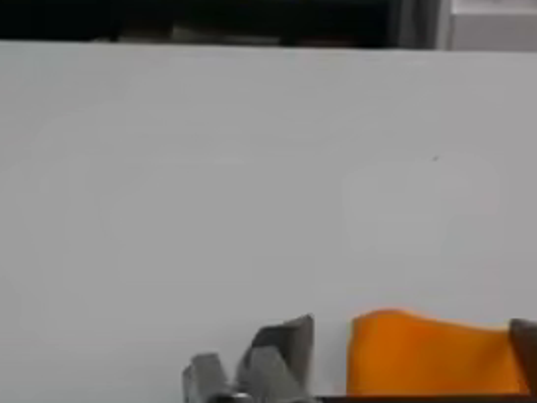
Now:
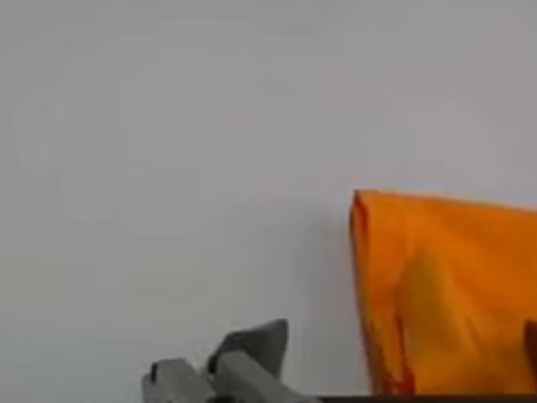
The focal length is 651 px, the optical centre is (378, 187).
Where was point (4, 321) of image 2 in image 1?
out of view
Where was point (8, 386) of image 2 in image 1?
out of view
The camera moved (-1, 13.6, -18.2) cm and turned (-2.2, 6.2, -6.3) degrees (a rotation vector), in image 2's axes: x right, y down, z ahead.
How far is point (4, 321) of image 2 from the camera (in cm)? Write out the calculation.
Same point in image 1: out of view, so can't triangulate
Depth by eye ≈ 21.0 cm
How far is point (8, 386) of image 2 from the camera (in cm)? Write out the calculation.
Same point in image 1: out of view, so can't triangulate
Depth by eye ≈ 19.4 cm
